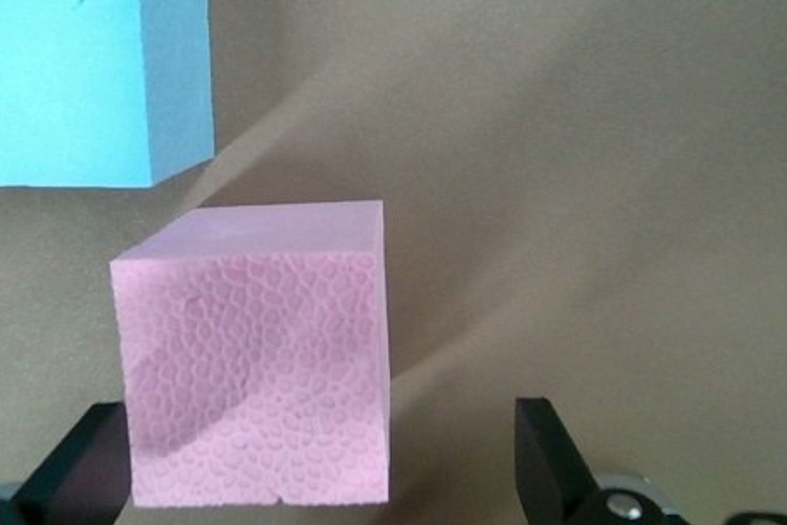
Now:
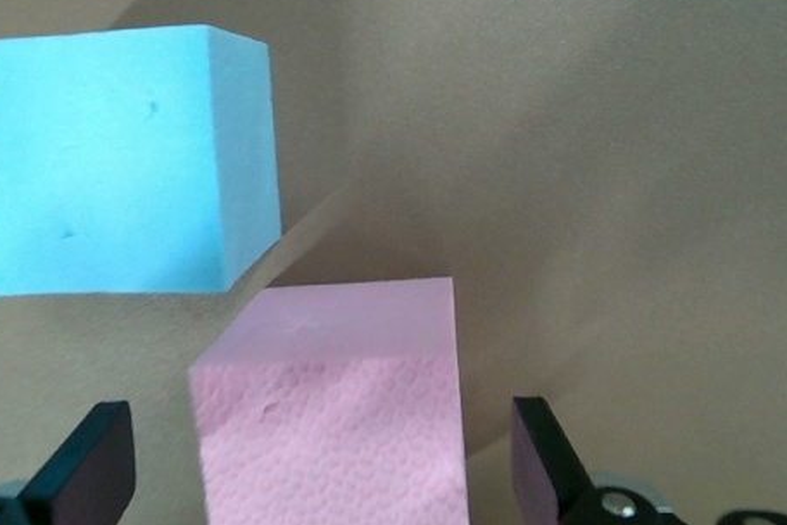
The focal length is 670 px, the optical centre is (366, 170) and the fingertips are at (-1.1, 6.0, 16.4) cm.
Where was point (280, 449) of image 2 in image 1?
[202, 342]
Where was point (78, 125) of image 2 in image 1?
[2, 13]
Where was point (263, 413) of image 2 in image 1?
[185, 306]
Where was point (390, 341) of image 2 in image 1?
[315, 242]
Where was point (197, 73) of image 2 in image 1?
out of view
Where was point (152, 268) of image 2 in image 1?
[75, 161]
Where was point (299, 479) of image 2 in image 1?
[220, 372]
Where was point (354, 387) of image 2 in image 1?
[276, 281]
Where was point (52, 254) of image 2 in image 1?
out of view
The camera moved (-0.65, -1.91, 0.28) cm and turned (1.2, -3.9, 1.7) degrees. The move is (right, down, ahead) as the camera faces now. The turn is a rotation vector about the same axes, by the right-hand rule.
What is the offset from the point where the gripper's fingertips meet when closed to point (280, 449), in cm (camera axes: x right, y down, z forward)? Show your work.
Match in image 1: (202, 342)
Lens distortion: small
Without the rotation = (202, 342) rotated by (-1.2, 3.9, -1.7) degrees = (254, 359)
Parallax in y = 359 − 449 = -90 px
Pixels from centre = 359 − 170 = 189 px
Depth = (focal length × move down − pixels from centre × move ahead) ÷ parallax = (670 × (-1.91) − 189 × 0.28) ÷ (-90) = (-1279.7 − 52.92) ÷ (-90) = -1332.62 ÷ (-90) = 14.8 cm
Right of the camera = (x − centre x) × depth ÷ focal length = (280 − 366) × 14.8 ÷ 670 = -1.9 cm
Down from the camera = (y − centre y) × depth ÷ focal length = (449 − 170) × 14.8 ÷ 670 = 6.2 cm
From the fingertips = (right, down, depth) − fingertips = (-1.9, 6.2, 14.8) − (-1.1, 6.0, 16.4) = (-0.8, 0.2, -1.6) cm
Between the fingers? yes
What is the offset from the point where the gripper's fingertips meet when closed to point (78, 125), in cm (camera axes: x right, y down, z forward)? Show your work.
Match in image 1: (2, 13)
Lens distortion: small
Without the rotation = (2, 13) rotated by (-1.2, 3.9, -1.7) degrees = (56, 43)
Parallax in y = 43 − 125 = -82 px
Pixels from centre = 43 − 170 = -127 px
Depth = (focal length × move down − pixels from centre × move ahead) ÷ parallax = (670 × (-1.91) − (-127) × 0.28) ÷ (-82) = (-1279.7 − (-35.56)) ÷ (-82) = -1244.14 ÷ (-82) = 15.2 cm
Right of the camera = (x − centre x) × depth ÷ focal length = (78 − 366) × 15.2 ÷ 670 = -6.5 cm
Down from the camera = (y − centre y) × depth ÷ focal length = (125 − 170) × 15.2 ÷ 670 = -1.0 cm
From the fingertips = (right, down, depth) − fingertips = (-6.5, -1.0, 15.2) − (-1.1, 6.0, 16.4) = (-5.4, -7.0, -1.2) cm
Between the fingers? no
